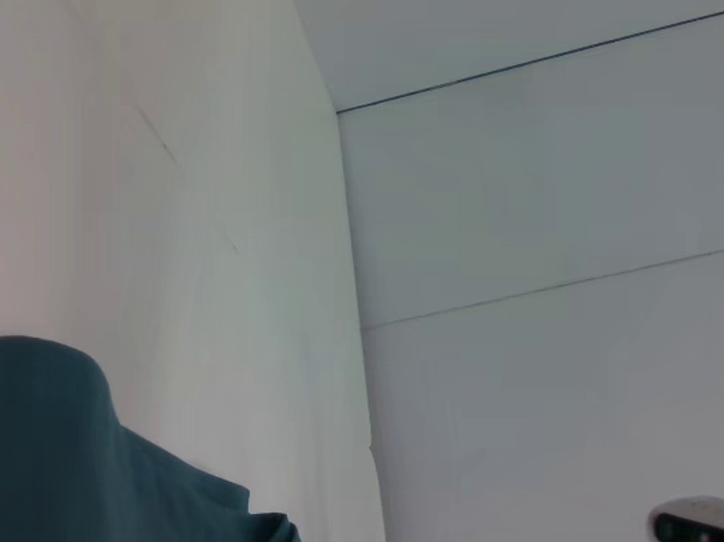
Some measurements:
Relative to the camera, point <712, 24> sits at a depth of 1201 mm.
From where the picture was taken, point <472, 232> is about 1139 mm away.
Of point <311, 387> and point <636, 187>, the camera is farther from point <636, 187>.
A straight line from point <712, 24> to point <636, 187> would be 302 mm long.
